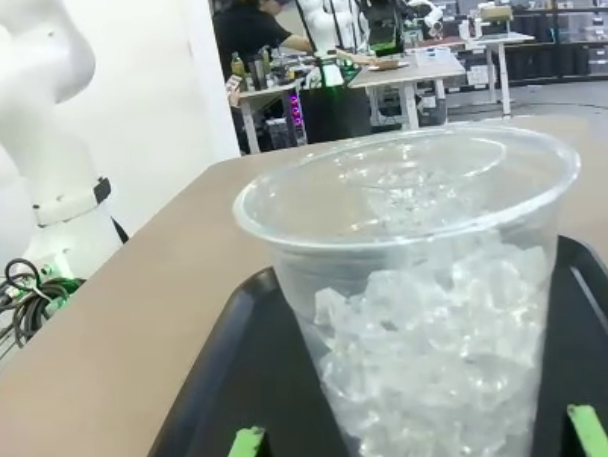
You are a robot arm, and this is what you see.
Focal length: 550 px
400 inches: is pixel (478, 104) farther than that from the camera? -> no
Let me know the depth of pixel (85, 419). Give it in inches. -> around 12.2 inches
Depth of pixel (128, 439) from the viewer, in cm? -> around 28.4 centimeters
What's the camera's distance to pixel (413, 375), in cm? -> around 14.2 centimeters
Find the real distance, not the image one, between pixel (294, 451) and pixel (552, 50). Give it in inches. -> around 225.4 inches
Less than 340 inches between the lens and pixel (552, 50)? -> yes
